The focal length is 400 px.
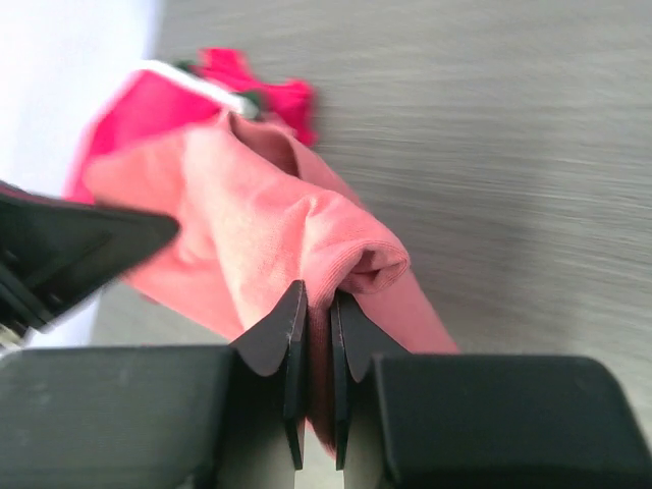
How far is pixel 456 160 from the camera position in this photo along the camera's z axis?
33.2 cm

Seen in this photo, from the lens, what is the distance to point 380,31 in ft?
1.293

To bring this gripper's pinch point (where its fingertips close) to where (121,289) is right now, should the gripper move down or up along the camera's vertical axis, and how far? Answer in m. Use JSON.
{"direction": "down", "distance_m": 0.058}

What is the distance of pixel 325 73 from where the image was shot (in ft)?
1.418

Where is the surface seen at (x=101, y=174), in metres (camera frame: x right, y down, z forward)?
(-0.126, -0.039, 0.221)

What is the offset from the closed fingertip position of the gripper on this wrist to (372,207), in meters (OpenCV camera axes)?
(0.045, -0.053, 0.228)

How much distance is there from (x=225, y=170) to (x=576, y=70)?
0.869 ft

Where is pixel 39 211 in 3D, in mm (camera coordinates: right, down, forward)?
(-145, -16, 199)

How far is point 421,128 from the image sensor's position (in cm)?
35.5

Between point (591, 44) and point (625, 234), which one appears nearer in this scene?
point (625, 234)

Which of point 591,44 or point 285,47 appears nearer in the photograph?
point 591,44

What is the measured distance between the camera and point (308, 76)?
0.448 m

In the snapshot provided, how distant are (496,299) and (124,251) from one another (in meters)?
0.258

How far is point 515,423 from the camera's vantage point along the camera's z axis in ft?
0.101

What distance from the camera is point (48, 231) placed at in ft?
0.664

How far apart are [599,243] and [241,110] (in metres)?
0.315

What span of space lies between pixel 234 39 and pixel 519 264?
1.540 feet

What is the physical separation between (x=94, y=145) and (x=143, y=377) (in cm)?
54.8

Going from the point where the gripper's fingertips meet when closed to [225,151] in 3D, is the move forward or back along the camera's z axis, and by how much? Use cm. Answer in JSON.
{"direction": "forward", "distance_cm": 4.0}

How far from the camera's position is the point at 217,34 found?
56.7cm

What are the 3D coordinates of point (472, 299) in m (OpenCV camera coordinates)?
(0.114, 0.043, 0.313)

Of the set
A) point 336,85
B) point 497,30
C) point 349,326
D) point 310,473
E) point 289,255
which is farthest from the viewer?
point 336,85

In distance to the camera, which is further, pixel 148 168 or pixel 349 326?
pixel 148 168

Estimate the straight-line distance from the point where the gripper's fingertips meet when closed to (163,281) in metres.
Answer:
0.131

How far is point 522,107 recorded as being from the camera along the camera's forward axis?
0.305m

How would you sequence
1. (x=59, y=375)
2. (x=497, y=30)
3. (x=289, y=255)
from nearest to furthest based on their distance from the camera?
(x=59, y=375) < (x=289, y=255) < (x=497, y=30)

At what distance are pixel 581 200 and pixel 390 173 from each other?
0.155 m
